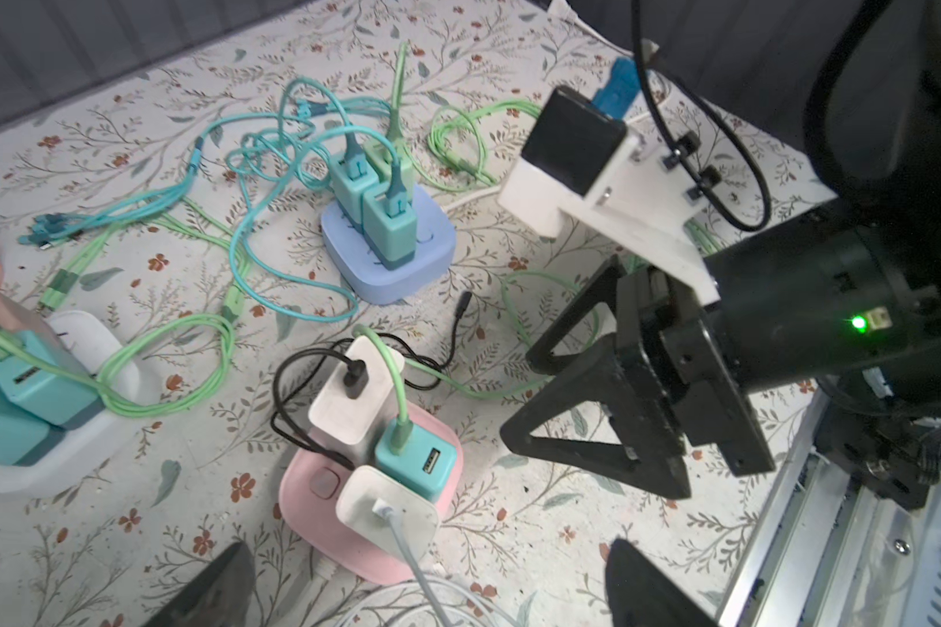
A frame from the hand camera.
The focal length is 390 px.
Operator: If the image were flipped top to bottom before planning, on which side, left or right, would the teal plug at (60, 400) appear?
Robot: Left
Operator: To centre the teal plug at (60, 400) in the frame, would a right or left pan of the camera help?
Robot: Left
